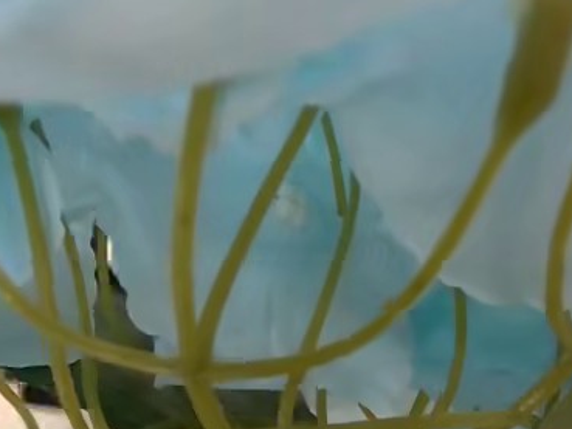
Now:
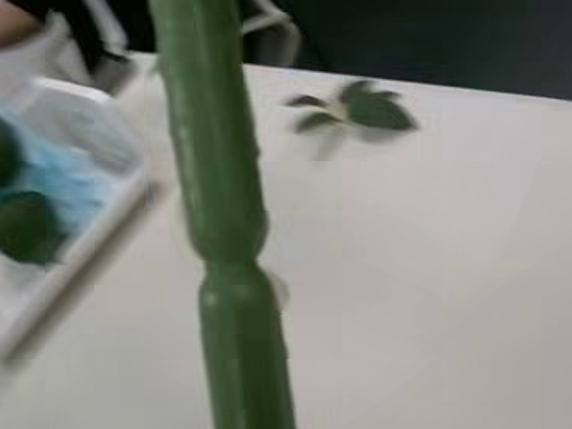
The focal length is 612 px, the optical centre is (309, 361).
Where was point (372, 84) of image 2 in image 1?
out of view
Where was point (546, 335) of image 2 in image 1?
out of view
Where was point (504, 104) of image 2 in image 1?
out of view
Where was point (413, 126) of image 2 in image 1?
out of view
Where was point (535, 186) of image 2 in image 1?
out of view
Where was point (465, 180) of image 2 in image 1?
out of view
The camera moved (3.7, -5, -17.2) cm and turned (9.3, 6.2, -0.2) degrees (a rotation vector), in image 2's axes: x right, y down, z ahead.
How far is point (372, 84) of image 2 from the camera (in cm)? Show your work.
Same point in image 1: out of view, so can't triangulate
Depth by eye ≈ 63.8 cm
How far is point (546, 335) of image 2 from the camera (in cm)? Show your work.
Same point in image 1: out of view, so can't triangulate
Depth by eye ≈ 39.6 cm
